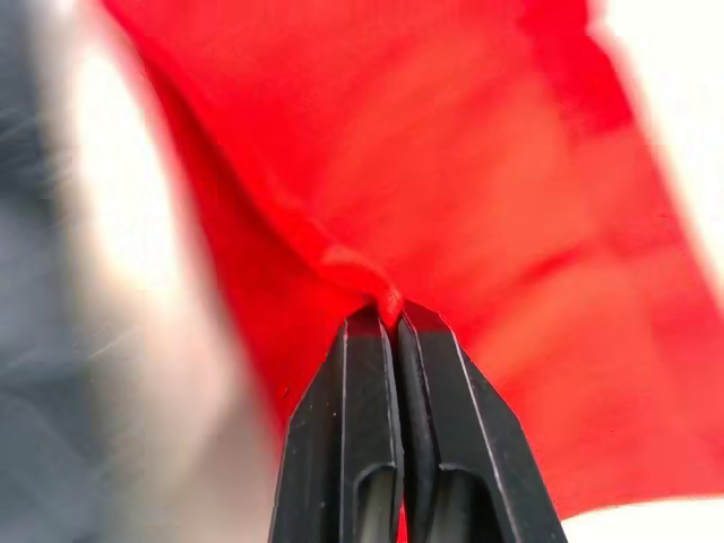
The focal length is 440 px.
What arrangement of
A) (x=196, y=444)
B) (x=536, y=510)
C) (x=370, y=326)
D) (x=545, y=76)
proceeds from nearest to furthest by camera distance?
(x=536, y=510) < (x=370, y=326) < (x=196, y=444) < (x=545, y=76)

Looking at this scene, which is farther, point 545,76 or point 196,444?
point 545,76

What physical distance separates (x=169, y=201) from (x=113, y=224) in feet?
0.06

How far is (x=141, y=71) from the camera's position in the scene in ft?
0.45

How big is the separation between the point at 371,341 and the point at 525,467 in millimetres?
29

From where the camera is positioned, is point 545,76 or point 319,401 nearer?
point 319,401

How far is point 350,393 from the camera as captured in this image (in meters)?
0.06

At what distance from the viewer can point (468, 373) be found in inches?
2.68

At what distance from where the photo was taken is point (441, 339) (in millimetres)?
73

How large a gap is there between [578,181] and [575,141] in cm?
1.6

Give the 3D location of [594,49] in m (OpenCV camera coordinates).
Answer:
(0.091, -0.086, 0.172)

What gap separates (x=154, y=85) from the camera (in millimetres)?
136

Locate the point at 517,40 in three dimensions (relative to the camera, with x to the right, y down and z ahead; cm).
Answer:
(5.8, -8.6, 16.5)

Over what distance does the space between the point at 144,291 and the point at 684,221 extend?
185mm

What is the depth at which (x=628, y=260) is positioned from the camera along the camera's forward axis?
15.3 centimetres

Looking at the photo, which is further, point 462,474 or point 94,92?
point 94,92

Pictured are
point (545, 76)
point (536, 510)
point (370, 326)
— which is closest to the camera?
point (536, 510)

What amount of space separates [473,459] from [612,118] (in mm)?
160

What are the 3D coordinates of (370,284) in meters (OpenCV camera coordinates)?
(0.002, 0.004, 0.098)

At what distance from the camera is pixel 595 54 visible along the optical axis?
17.2cm

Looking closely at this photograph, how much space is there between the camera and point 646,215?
160mm

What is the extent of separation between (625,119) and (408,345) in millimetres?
151

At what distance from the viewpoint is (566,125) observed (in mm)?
163
